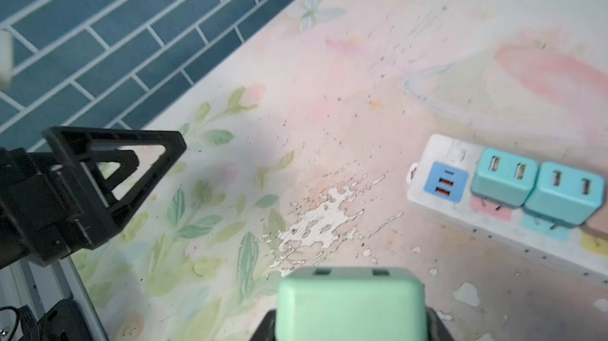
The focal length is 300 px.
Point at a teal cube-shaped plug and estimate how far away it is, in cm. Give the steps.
Pixel: (506, 173)
Edges: (496, 201), (513, 154)
Apparent size = sqrt((513 - 496)**2 + (201 - 154)**2) = 50 px
Actual size ~ 4.0 cm
Depth = focal length * actual size / apparent size = 300 * 4.0 / 50 = 24.0 cm
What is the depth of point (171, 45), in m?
0.51
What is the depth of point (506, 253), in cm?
27.4
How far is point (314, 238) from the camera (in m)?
0.32
